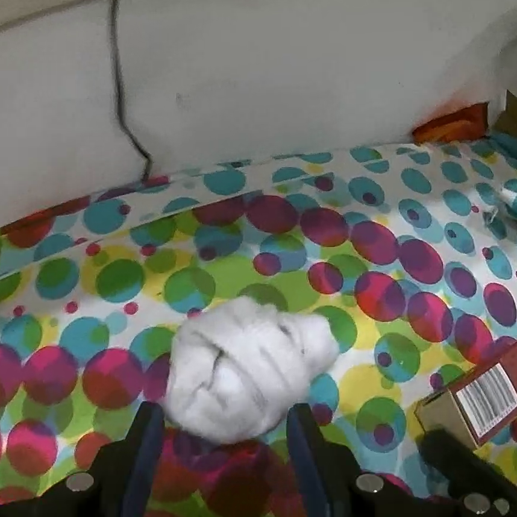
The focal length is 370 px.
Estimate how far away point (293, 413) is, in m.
0.110
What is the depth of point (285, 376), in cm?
12.4
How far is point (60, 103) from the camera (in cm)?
14.0
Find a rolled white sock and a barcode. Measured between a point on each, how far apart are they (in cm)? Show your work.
Rolled white sock: at (249, 373), depth ≈ 12.2 cm
Barcode: at (490, 391), depth ≈ 12.0 cm
Offset in the image plane ≈ 10.1 cm
Depth offset = 12.2 - 12.0 = 0.2 cm
Distance = sqrt(offset in the image plane^2 + depth offset^2) = sqrt(10.1^2 + 0.2^2) = 10.1 cm
